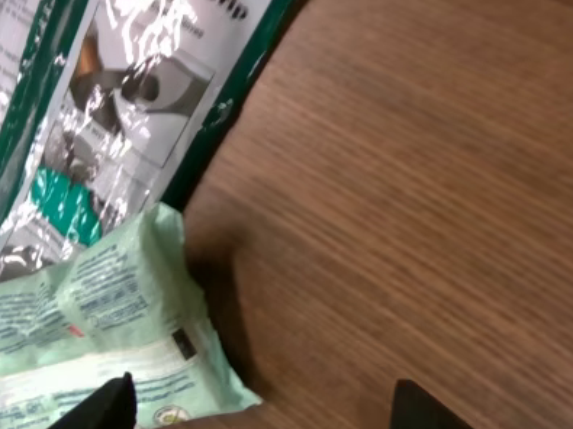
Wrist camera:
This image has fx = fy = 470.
(1) From the camera's point of view, which is nearer: point [211, 154] or point [518, 326]?
Solution: Looks like point [518, 326].
(2) From the camera's point of view, which is nearer: point [84, 405] or point [174, 106]?
Solution: Looks like point [84, 405].
(3) From the camera's point of view, which is nearer: point [263, 297] or point [559, 183]?
Solution: Looks like point [559, 183].
(4) Would you say point [386, 213] lies more than 11 cm from where the camera is?
Solution: Yep
(5) Next, the distance between point [263, 297] and point [386, 213]. Report lengths in centimeters.
Solution: It comes to 5.3 cm.
